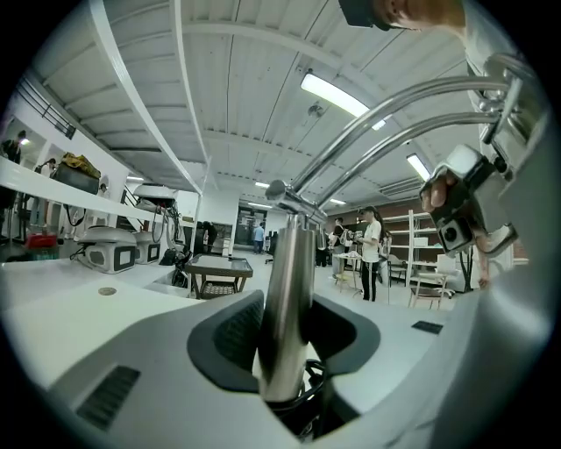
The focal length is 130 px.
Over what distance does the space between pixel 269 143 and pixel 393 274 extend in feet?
15.839

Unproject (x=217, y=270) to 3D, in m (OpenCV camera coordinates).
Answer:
(-0.534, 0.422, 1.059)

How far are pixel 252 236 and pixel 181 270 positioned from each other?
372.9 cm

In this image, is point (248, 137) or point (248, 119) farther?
point (248, 137)

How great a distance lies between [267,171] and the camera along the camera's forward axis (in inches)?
143.92

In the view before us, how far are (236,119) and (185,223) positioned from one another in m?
1.930

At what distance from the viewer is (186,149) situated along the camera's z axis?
1.212 m

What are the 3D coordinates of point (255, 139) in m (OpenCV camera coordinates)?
(-0.467, -1.652, 2.375)

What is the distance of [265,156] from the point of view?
115.62 inches

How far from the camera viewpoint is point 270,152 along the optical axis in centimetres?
246.6

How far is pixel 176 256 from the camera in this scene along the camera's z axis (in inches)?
38.76

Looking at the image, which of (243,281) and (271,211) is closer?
(243,281)

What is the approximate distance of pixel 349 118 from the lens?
5.269 feet

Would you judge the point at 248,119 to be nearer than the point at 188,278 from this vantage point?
No

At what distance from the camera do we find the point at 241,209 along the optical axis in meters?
4.638

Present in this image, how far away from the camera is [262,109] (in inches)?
65.44

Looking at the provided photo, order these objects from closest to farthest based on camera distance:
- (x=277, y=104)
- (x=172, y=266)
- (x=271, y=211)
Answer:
(x=172, y=266)
(x=277, y=104)
(x=271, y=211)

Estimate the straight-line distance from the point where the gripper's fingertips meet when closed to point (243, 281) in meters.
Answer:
1.226

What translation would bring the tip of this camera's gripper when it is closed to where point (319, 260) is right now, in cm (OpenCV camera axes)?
(137.8, 126.6, 420.5)

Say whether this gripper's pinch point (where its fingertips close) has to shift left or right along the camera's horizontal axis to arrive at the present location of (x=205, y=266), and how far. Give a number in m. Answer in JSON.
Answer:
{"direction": "left", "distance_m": 0.665}

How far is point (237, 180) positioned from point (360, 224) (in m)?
4.420

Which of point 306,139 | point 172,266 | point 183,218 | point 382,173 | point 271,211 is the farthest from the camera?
point 271,211

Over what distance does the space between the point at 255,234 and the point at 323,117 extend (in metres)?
3.944

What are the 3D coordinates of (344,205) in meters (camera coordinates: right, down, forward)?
(2.538, -0.654, 4.830)

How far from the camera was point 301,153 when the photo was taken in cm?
270.0

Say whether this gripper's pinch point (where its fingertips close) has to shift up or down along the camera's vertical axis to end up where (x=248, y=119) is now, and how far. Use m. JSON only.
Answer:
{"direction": "up", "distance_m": 1.797}

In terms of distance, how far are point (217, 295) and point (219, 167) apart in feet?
11.686
